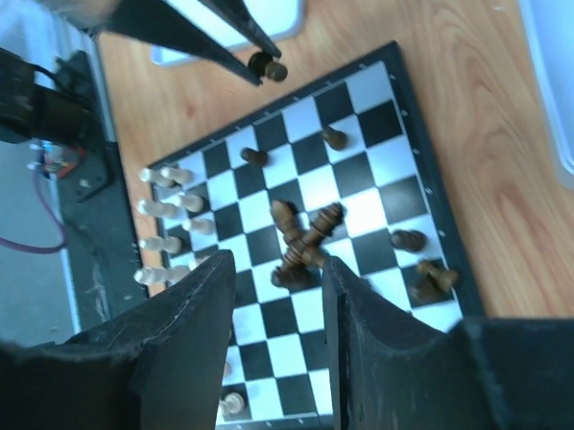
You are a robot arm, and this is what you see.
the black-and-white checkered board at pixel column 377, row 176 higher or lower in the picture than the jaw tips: higher
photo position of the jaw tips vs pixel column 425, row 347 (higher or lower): higher
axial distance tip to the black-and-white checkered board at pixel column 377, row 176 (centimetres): 14.4
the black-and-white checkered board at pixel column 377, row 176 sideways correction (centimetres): right: 7.1
